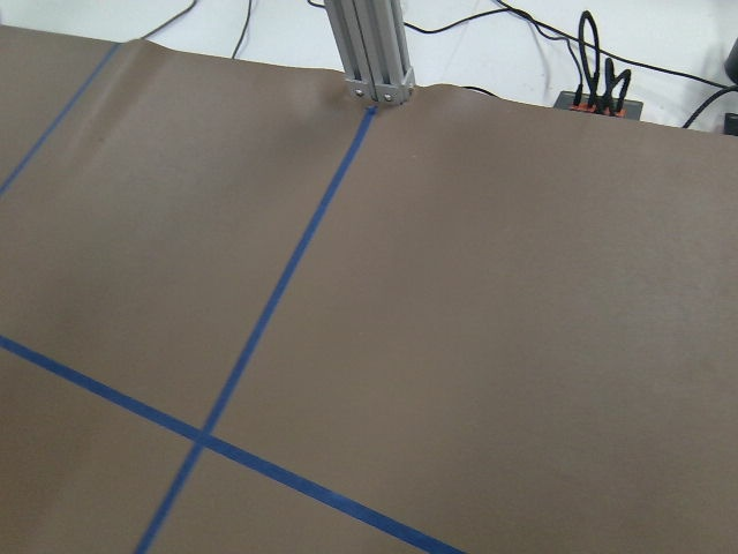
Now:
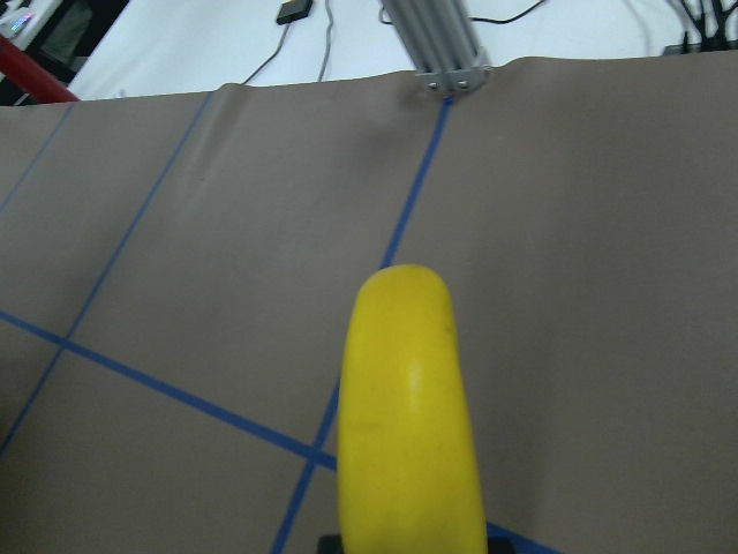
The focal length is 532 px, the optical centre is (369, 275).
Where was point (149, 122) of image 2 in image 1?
[40, 61]
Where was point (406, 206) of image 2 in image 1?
[322, 207]
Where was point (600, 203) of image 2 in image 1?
[495, 234]
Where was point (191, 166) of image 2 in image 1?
[91, 123]
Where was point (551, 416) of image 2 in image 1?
[436, 419]
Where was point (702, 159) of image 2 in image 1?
[581, 210]
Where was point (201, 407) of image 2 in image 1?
[92, 386]
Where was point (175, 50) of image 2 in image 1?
out of view
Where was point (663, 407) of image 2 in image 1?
[526, 419]
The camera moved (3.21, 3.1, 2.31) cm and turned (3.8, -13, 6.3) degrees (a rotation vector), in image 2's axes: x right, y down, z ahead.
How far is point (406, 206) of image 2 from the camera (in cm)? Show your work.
Match in image 1: (322, 207)
Lens distortion: small
Corrected for the turn = (322, 207) rotated by (-3.8, 13, -6.3) degrees = (438, 241)
Parallax in y = 241 - 206 = 35 px
Pixels from centre = 241 - 275 = -34 px
Depth = (focal length * move down - pixels from centre * move ahead) / parallax = (532 * 3.1 - (-34) * 2.31) / 35 = (1649.2 - (-78.54)) / 35 = 1727.74 / 35 = 49.4 cm
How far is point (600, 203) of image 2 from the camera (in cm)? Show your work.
Match in image 1: (495, 234)
Lens distortion: small
Corrected for the turn = (495, 234) rotated by (-3.8, 13, -6.3) degrees = (627, 246)
Parallax in y = 246 - 203 = 43 px
Pixels from centre = 246 - 275 = -29 px
Depth = (focal length * move down - pixels from centre * move ahead) / parallax = (532 * 3.1 - (-29) * 2.31) / 43 = (1649.2 - (-66.99)) / 43 = 1716.19 / 43 = 39.9 cm
